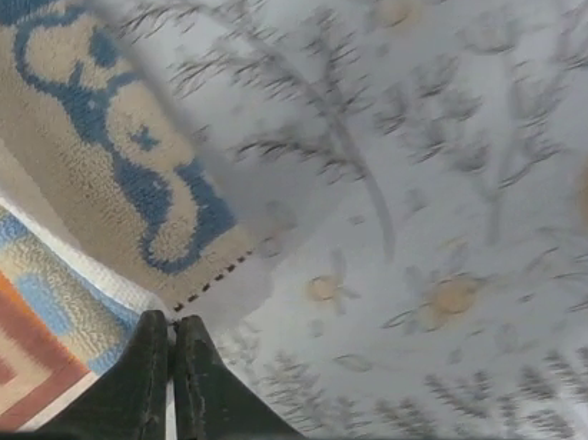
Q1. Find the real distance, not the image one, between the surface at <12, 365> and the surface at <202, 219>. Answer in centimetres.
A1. The surface at <12, 365> and the surface at <202, 219> are 9 centimeters apart.

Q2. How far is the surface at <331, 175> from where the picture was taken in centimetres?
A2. The photo places the surface at <331, 175> at a depth of 21 centimeters.

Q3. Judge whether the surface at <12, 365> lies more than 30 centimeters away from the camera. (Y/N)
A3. N

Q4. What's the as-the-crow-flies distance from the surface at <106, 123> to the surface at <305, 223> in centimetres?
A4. The surface at <305, 223> lies at a distance from the surface at <106, 123> of about 7 centimeters.

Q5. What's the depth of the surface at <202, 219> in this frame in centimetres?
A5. Looking through the camera, the surface at <202, 219> is about 19 centimeters away.

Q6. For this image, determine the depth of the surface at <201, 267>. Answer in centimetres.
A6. Seen from the camera, the surface at <201, 267> lies at a depth of 19 centimeters.

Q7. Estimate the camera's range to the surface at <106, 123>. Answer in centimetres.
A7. The surface at <106, 123> has a depth from the camera of 19 centimeters.

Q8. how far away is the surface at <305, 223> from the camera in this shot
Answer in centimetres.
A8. Judging by eye, the surface at <305, 223> is 21 centimeters from the camera.

